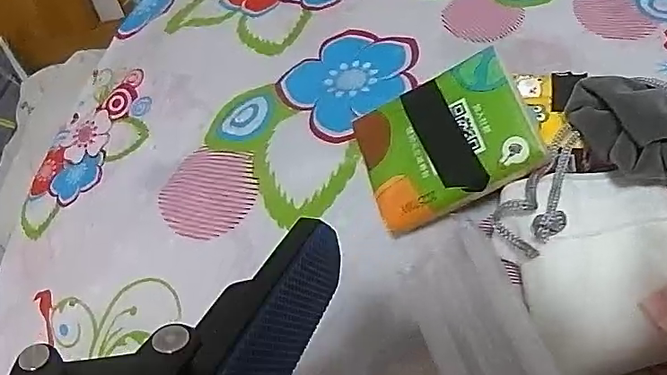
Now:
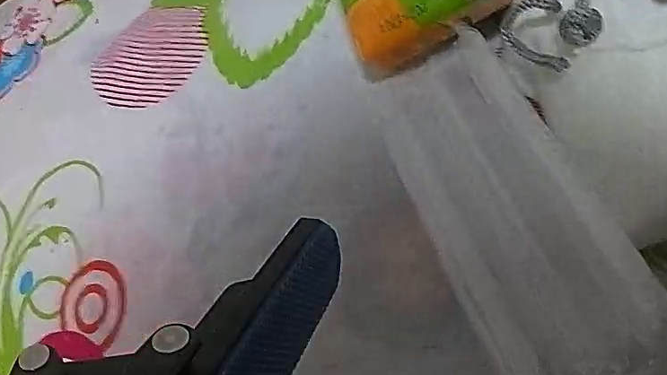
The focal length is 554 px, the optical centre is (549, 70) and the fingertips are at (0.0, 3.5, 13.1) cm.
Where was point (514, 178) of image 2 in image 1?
[496, 332]
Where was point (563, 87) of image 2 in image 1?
[535, 266]
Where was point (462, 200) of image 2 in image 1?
[460, 345]
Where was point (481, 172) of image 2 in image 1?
[473, 324]
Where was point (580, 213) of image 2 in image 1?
[538, 364]
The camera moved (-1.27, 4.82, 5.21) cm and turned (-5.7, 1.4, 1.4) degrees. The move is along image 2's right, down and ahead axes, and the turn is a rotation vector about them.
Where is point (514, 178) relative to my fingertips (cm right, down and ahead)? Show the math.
In image 1: (496, 332)
Lens distortion: too large to triangulate
Estimated depth ≈ 13.1 cm
Right of the camera = (x − centre x) × depth ÷ focal length = (514 − 549) × 13.1 ÷ 554 = -0.8 cm
Down from the camera = (y − centre y) × depth ÷ focal length = (178 − 70) × 13.1 ÷ 554 = 2.6 cm
Offset = (right, down, depth) − fingertips = (-0.8, 2.6, 13.1) − (0.0, 3.5, 13.1) = (-0.8, -0.9, 0.0) cm
Between the fingers? yes
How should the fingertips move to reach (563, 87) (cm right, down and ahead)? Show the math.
In image 1: (535, 266)
Lens distortion: too large to triangulate
Estimated depth ≈ 14.8 cm
Right of the camera = (x − centre x) × depth ÷ focal length = (563 − 549) × 14.8 ÷ 554 = 0.4 cm
Down from the camera = (y − centre y) × depth ÷ focal length = (87 − 70) × 14.8 ÷ 554 = 0.5 cm
Offset = (right, down, depth) − fingertips = (0.4, 0.5, 14.8) − (0.0, 3.5, 13.1) = (0.4, -3.0, 1.7) cm
Between the fingers? no
